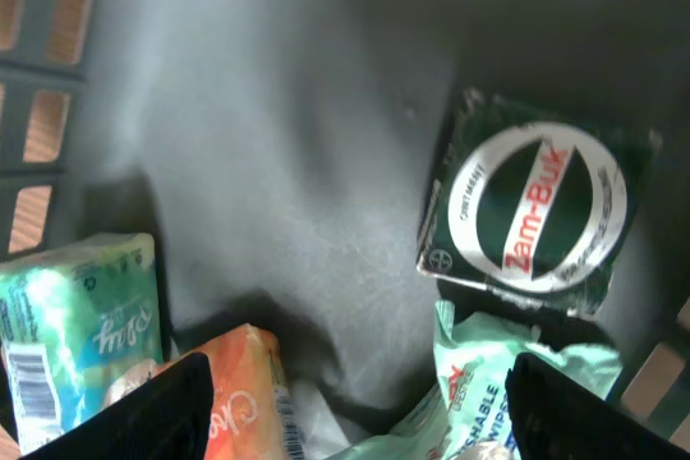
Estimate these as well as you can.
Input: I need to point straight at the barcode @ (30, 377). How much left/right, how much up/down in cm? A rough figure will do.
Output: 11 left, 3 down
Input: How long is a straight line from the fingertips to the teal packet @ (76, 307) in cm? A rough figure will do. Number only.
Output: 10
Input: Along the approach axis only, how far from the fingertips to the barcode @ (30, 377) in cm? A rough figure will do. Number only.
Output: 3
